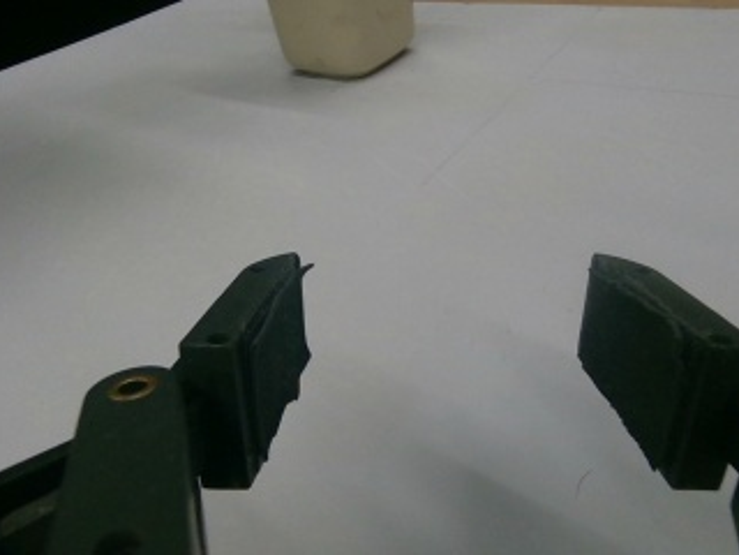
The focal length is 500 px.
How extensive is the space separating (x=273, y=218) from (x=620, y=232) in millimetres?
148

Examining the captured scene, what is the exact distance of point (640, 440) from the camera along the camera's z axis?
8.0cm

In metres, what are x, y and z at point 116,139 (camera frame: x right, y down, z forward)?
(-0.164, -0.089, 0.336)

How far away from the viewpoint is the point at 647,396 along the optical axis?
7.7cm

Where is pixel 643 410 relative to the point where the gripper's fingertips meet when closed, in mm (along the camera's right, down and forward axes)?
(28, 15, -33)

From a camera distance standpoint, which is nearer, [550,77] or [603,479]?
[603,479]

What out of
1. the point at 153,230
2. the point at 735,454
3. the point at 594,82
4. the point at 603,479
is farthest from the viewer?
the point at 594,82

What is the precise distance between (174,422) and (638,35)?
38.1cm

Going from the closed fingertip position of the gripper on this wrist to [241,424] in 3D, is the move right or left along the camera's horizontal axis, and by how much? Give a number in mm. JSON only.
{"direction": "left", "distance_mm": 35}

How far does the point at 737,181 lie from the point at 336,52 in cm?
24.5

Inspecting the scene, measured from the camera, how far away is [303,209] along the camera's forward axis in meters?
0.236

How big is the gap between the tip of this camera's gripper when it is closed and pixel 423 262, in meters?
0.082

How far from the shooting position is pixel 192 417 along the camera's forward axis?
0.239 feet

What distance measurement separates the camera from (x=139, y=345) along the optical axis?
7.35 inches

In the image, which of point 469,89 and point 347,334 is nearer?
point 347,334

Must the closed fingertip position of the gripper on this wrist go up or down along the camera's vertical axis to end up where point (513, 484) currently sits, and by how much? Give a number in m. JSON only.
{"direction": "down", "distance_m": 0.045}

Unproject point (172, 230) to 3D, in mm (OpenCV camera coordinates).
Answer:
(-92, -22, 242)

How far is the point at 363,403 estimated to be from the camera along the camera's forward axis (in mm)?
150

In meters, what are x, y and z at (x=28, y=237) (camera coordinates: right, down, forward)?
(-0.168, -0.020, 0.259)

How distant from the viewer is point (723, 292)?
0.155m

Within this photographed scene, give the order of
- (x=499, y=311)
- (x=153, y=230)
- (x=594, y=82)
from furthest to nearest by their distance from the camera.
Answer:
(x=594, y=82)
(x=153, y=230)
(x=499, y=311)

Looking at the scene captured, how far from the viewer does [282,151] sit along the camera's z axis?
0.284 meters

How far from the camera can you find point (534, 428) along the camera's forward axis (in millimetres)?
133

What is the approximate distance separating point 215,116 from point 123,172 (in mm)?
73

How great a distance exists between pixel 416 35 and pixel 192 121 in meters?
0.188

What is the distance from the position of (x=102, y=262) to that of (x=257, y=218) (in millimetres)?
70

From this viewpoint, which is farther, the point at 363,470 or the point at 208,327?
the point at 363,470
